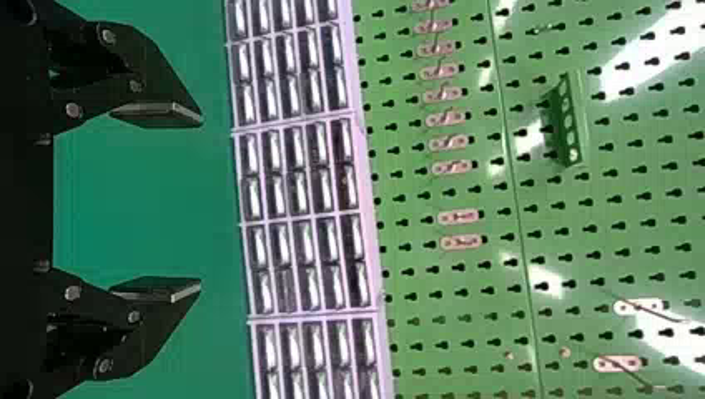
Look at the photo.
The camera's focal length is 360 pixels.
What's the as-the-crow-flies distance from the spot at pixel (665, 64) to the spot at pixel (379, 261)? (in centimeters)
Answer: Estimated: 65.3 centimeters.
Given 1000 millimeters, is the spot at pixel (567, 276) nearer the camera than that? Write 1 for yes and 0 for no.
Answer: 1
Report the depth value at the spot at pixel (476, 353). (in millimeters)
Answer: The camera is 686 millimeters from the spot at pixel (476, 353).
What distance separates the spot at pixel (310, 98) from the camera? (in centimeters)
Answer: I'd estimate 61.8 centimeters.
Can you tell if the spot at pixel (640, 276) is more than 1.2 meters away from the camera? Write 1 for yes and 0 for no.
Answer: 0
